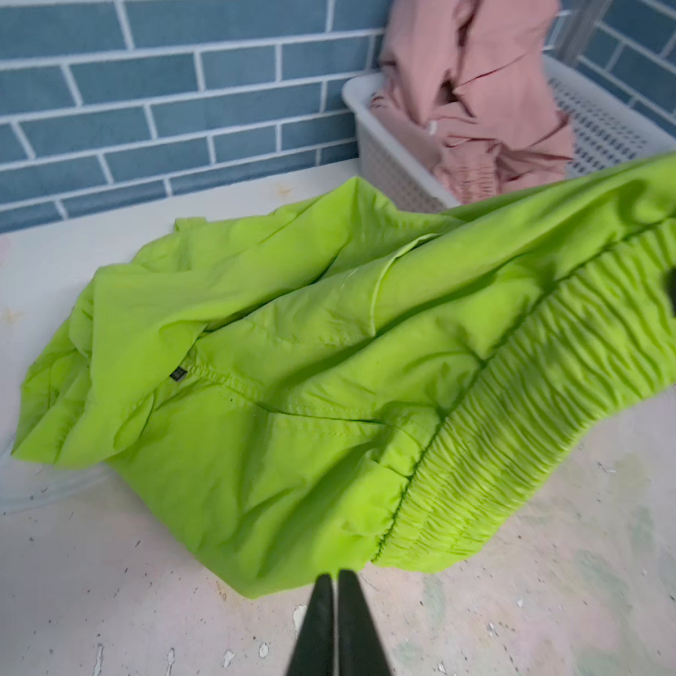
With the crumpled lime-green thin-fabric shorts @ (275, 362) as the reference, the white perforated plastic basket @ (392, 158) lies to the right in the picture.
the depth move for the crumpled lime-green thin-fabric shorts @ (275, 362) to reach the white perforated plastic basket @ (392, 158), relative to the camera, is farther
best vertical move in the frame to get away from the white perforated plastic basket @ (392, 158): down
